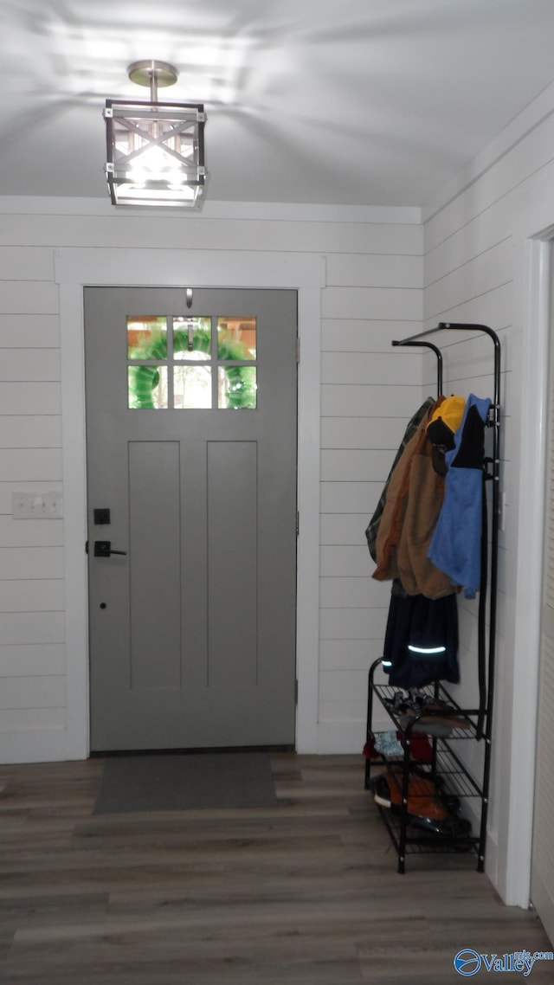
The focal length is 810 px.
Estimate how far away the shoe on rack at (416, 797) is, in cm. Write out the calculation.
Endpoints: (385, 778), (446, 811)
True size ≈ 26.6 cm
Apparent size = √((446 - 385)² + (811 - 778)²) = 69 px
Depth = focal length × true size / apparent size = 810 × 26.6 / 69 = 312.3 cm
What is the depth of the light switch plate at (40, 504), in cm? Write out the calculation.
Endpoints: (11, 505), (62, 504)
True size ≈ 23.1 cm
Apparent size = √((62 - 11)² + (505 - 504)²) = 51 px
Depth = focal length × true size / apparent size = 810 × 23.1 / 51 = 366.9 cm
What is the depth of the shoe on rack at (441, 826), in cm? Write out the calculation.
Endpoints: (413, 826), (471, 826)
True size ≈ 21.4 cm
Apparent size = 471 - 413 = 58 px
Depth = focal length × true size / apparent size = 810 × 21.4 / 58 = 298.9 cm
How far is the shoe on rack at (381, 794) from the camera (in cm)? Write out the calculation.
Endpoints: (378, 775), (388, 809)
True size ≈ 14.2 cm
Apparent size = √((388 - 378)² + (809 - 775)²) = 35 px
Depth = focal length × true size / apparent size = 810 × 14.2 / 35 = 328.6 cm
